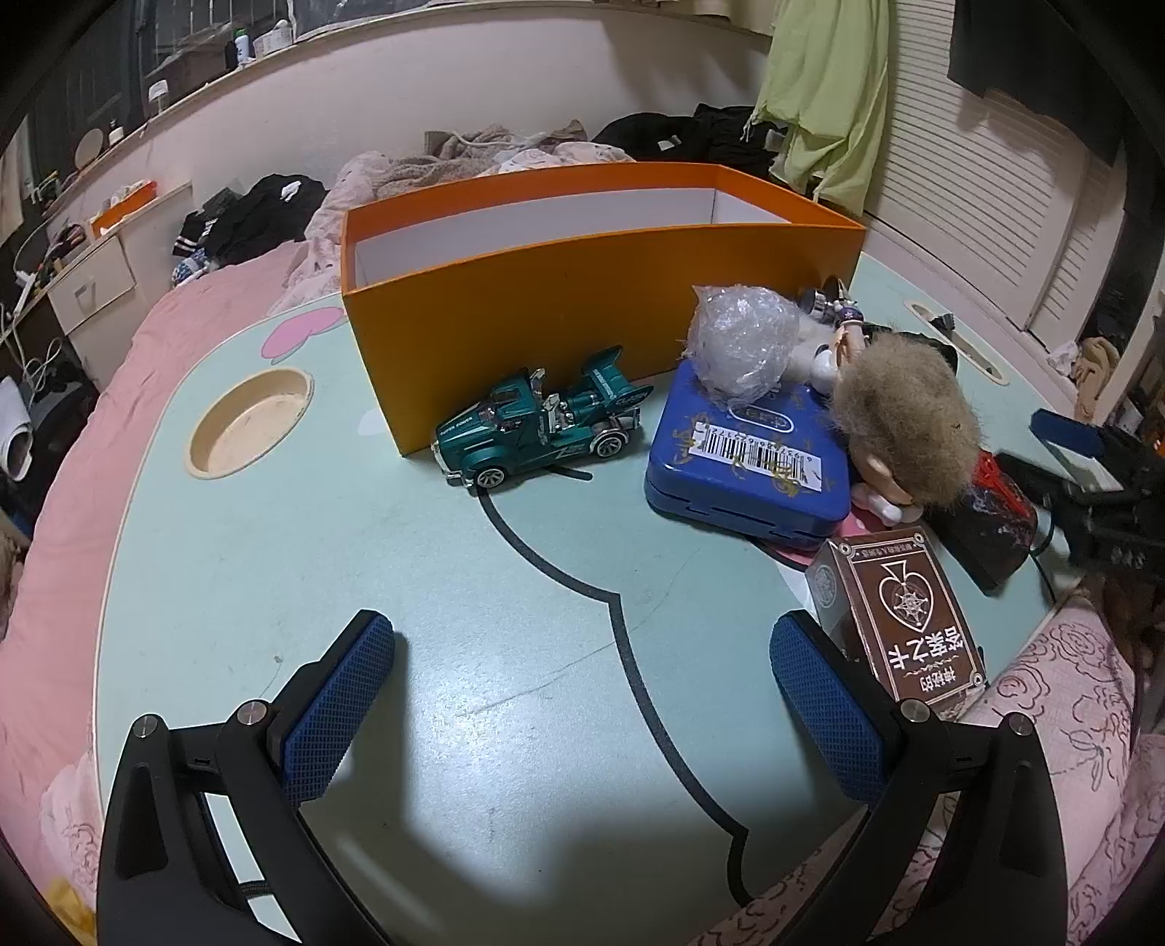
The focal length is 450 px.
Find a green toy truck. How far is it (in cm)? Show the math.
Pixel: (536, 430)
Edge pixels: (431, 450), (651, 392)
Apparent size = √((651 - 431)² + (450 - 392)²) = 228 px
Real size ≈ 7.6 cm
Depth = focal length × real size / apparent size = 450 × 7.6 / 228 = 15.0 cm
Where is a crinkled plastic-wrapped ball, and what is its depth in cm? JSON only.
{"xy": [743, 343], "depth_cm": 12.4}
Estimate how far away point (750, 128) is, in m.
0.800
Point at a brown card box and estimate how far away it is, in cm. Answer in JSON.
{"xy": [903, 619], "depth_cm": 9.0}
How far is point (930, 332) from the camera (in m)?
0.235
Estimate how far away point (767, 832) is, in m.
0.078
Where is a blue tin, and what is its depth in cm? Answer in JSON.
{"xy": [751, 466], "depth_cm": 12.3}
